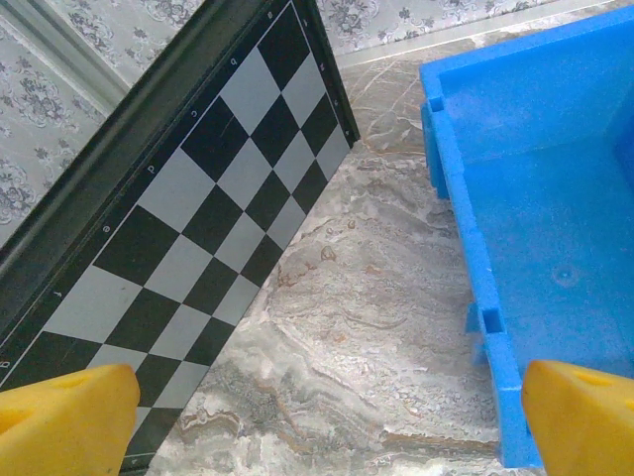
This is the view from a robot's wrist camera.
Turn this picture through a half turn: is the blue bin at pixel column 529, row 116 then on the right or left of it?
left

If the photo were rotated 360 degrees, which side would the blue bin at pixel column 529, row 116 end up on, right or left?
right

To get the checkerboard at pixel column 157, row 301 out of the picture by the shortest sideways route, do I slide it right or left?
left

